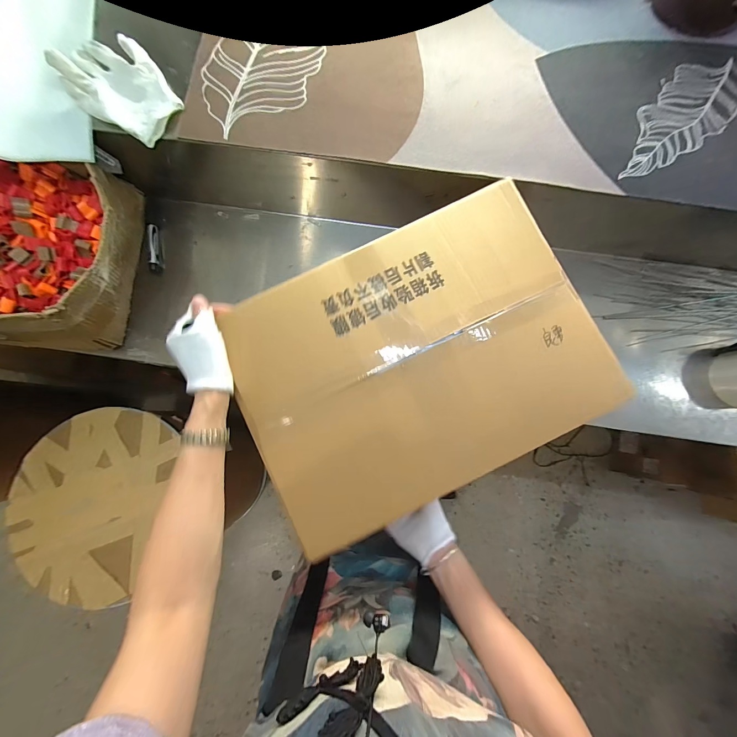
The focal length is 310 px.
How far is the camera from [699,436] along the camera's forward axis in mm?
516

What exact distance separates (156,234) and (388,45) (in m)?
0.483

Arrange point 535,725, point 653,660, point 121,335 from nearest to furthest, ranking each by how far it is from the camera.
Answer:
point 535,725, point 121,335, point 653,660

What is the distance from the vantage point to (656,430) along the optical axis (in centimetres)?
51.7

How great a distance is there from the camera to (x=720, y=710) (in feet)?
3.708

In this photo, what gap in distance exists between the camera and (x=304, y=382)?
1.217 feet

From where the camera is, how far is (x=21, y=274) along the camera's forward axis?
0.487 m

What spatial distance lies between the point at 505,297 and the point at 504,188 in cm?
15.6

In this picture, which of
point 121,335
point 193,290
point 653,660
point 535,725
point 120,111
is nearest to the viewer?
point 535,725

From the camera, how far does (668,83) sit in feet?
1.452

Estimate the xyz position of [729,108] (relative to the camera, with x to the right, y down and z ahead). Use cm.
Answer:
(49.8, -35.8, 43.3)

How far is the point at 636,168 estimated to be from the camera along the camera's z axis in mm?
423

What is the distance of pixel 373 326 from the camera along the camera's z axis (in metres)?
0.377

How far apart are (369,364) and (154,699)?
0.321 m

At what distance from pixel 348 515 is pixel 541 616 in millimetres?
1267

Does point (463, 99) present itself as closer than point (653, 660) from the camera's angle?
Yes

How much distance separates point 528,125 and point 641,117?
6.18 inches

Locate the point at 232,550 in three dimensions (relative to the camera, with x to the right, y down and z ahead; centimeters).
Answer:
(-50.9, 68.1, 117.5)

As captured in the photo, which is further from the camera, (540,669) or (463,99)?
(463,99)

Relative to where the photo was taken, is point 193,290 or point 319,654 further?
point 193,290

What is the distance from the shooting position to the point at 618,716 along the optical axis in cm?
107.1

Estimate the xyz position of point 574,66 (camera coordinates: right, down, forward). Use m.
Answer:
(0.290, -0.426, 0.442)

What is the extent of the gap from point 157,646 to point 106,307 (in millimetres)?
459
